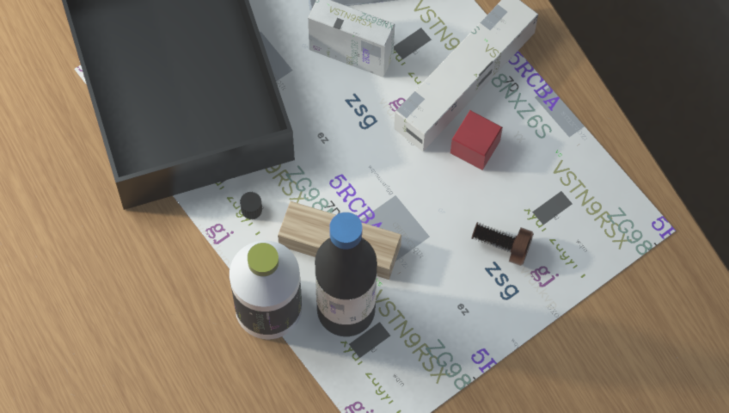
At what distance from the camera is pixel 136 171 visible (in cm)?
200.5

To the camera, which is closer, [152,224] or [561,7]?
[152,224]

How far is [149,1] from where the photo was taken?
208.0 centimetres

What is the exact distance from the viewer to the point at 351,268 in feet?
5.868

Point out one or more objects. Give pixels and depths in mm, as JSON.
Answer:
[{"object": "bottle", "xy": [346, 278], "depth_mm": 1799}]

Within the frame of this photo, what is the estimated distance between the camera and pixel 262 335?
1.932 metres

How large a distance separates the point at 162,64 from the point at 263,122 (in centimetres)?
12.9

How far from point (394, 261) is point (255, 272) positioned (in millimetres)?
196

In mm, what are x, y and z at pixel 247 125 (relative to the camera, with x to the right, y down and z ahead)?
(-125, -86, 2026)

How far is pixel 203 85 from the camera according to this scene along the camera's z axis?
2.043 m

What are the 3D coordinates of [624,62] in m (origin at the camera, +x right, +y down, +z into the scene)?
(0.356, -0.197, 2.610)

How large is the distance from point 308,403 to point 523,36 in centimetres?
46.1

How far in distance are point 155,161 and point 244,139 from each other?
9.7 cm

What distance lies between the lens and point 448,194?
200.2 centimetres

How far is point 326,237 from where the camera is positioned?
1.947m

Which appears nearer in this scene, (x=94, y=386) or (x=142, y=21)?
(x=94, y=386)

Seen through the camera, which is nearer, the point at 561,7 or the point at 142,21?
the point at 142,21

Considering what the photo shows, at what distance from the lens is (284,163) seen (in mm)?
2013
